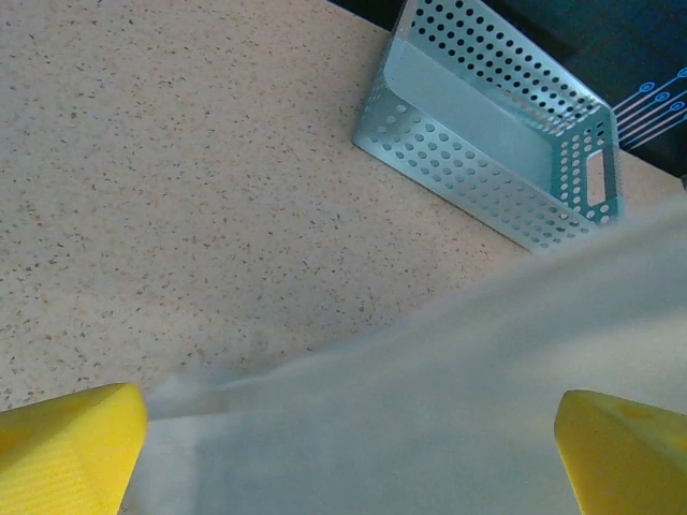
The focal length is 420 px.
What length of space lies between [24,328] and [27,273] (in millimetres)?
34

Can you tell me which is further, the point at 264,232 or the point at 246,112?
the point at 246,112

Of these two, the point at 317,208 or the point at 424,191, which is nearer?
the point at 317,208

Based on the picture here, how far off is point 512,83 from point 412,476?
0.466m

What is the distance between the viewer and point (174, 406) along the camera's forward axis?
25.9cm

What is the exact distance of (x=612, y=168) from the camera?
1.584 feet

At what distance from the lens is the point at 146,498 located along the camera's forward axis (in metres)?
0.236

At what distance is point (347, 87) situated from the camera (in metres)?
0.429

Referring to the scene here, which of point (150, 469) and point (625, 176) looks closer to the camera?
point (150, 469)

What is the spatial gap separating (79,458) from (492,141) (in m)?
0.528

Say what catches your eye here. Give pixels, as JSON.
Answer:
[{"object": "light blue-grey perforated plastic basket", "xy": [484, 150]}]

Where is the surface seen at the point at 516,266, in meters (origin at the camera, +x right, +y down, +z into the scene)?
(0.189, 0.011, 0.453)

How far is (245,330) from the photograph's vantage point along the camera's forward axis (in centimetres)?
29.5

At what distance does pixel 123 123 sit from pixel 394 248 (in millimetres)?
240

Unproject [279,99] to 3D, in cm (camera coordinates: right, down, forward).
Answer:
(-5.8, -14.5, 38.2)

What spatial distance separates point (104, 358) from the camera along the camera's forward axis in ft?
0.822

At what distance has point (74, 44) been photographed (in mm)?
310

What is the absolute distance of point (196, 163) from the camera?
322 millimetres
